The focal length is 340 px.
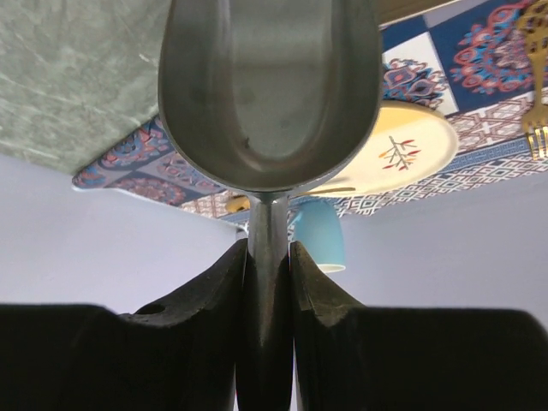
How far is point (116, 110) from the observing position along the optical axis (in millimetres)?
305

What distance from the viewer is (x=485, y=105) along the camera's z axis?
0.306m

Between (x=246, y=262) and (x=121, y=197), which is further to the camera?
(x=121, y=197)

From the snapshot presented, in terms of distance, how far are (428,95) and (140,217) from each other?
461mm

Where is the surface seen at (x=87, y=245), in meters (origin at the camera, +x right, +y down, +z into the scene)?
(-0.275, 0.059, 0.476)

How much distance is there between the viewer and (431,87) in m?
0.281

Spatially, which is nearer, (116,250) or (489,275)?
(489,275)

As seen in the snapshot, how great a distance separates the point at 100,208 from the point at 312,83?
0.456 metres

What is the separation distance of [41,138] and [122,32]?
0.195m

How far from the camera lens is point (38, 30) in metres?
0.221

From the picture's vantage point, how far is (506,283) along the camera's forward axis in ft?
1.459

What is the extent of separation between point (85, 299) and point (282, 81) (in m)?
0.446

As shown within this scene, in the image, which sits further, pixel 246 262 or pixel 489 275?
pixel 489 275

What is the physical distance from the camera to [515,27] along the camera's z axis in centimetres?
22.4

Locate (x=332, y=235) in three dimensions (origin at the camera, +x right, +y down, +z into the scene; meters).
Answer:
(0.080, 0.049, 0.516)

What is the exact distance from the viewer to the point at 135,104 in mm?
297

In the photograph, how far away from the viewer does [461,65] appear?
0.257 metres
